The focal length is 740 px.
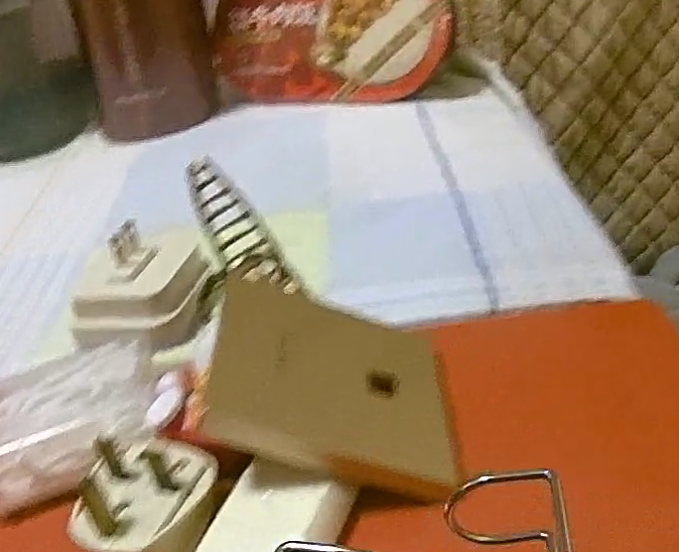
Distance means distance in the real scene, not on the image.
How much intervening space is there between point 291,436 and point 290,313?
70 millimetres

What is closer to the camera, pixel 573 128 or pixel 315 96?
pixel 315 96

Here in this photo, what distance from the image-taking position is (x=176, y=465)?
0.839 ft

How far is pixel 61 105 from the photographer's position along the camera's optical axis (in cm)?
63.8

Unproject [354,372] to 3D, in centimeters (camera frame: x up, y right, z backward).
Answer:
(-3.6, 0.5, -27.8)

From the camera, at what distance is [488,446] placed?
269 millimetres

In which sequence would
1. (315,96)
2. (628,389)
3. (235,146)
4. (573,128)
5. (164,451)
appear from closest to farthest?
(164,451) → (628,389) → (235,146) → (315,96) → (573,128)

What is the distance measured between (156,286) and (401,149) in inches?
9.22

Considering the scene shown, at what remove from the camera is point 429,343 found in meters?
0.315

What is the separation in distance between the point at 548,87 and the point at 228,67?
288 millimetres

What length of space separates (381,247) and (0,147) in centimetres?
41.7

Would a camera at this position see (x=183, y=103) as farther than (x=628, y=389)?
Yes

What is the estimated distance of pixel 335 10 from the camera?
592mm

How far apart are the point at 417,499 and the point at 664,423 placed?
10.1 centimetres

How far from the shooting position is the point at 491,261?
1.246 ft

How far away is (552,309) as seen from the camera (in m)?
0.339

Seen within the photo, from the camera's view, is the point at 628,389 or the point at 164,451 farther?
the point at 628,389

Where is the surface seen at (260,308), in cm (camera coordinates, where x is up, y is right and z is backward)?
(-1.2, -3.1, -29.4)

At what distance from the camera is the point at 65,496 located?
279mm

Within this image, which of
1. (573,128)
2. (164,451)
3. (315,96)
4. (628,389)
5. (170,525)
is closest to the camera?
(170,525)

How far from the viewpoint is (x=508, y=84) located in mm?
608

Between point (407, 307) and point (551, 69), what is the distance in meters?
0.408

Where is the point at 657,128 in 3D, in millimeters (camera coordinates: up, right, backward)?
(159, 311, -701)
